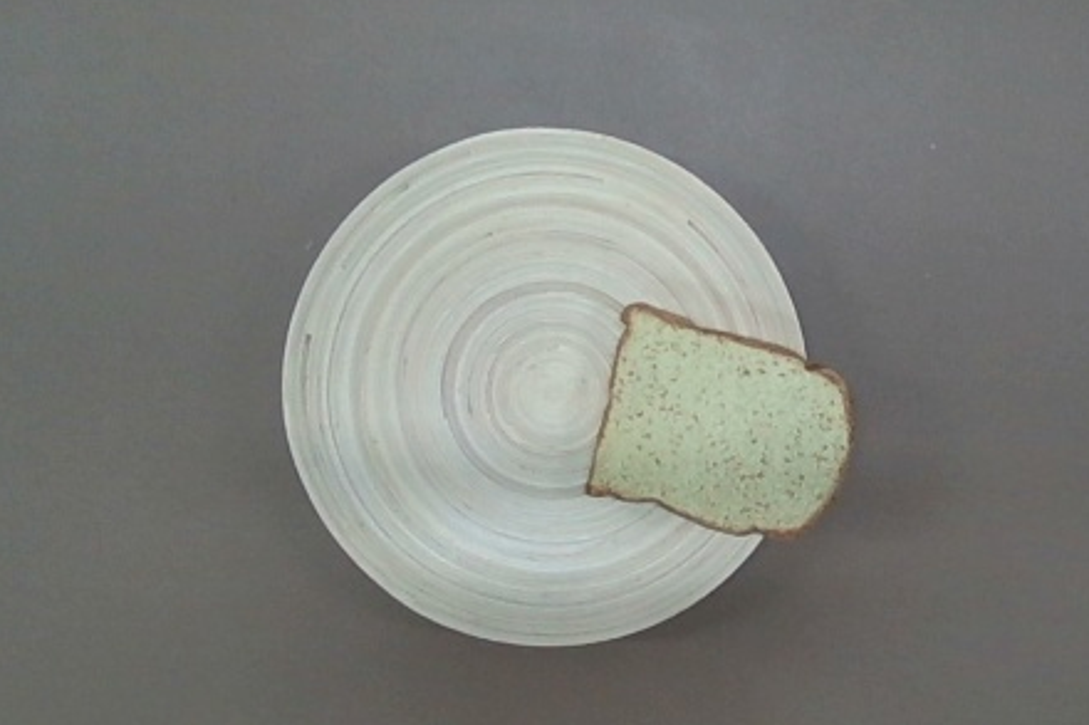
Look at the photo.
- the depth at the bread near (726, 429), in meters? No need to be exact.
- 0.54 m
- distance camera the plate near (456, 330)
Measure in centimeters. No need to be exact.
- 57 cm
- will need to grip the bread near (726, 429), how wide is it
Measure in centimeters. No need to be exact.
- 14 cm
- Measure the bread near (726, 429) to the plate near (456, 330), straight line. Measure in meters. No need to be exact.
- 0.17 m
